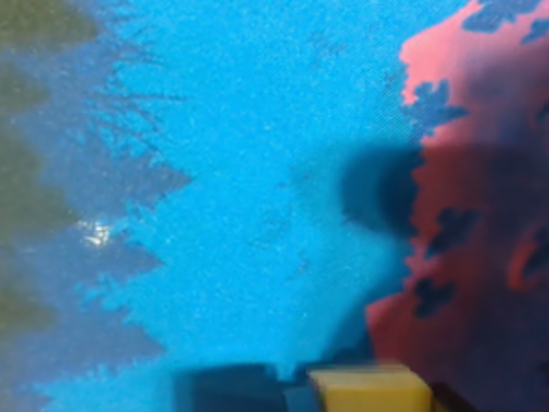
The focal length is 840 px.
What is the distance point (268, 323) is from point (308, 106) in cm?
6.3

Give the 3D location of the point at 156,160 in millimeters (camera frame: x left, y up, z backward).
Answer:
(34, 13, -237)

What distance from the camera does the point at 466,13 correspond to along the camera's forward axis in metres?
0.245

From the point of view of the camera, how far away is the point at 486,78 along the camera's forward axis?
0.802 ft

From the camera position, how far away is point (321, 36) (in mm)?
242

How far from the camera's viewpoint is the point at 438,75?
244 millimetres

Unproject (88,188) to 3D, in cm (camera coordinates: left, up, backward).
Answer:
(5.3, 0.5, -23.5)

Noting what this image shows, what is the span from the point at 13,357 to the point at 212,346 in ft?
0.183

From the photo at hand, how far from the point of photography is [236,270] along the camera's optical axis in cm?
23.8

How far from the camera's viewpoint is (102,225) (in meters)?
0.235

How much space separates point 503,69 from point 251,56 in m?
0.072

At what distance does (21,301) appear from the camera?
0.233 meters

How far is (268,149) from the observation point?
0.786ft

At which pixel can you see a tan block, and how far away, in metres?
(370,403), 0.168 metres
